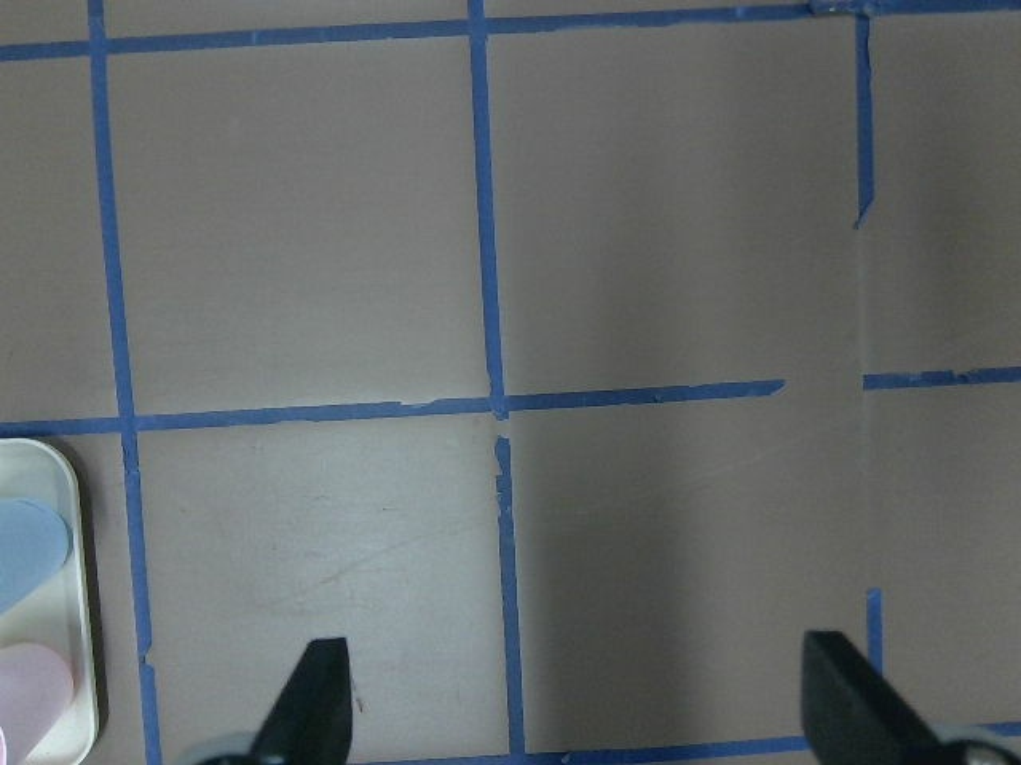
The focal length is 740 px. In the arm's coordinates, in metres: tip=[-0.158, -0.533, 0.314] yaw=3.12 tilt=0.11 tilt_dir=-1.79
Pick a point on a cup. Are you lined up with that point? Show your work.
Cup: pixel (37, 684)
Spot straight below the gripper: (528, 468)
Offset right in the image ≈ -0.303 m
Offset up in the image ≈ -0.122 m
Image right, in the arm's axes = (cos(yaw), sin(yaw)) = (cos(3.12), sin(3.12)) = (-1.000, 0.022)
Image up, in the arm's axes = (-sin(yaw), cos(yaw)) = (-0.022, -1.000)
Move = offset right × image right + offset up × image up = -0.303 × (-1.000, 0.022) + (-0.122) × (-0.022, -1.000) = (0.306, 0.115) m
New position = tip + move = (-0.158, -0.533) + (0.306, 0.115) = (0.148, -0.418) m
Length of the move = √(0.306² + 0.115²) = 0.327 m
Lined up (within 0.02 m)? 0.327 ≥ 0.02, so no
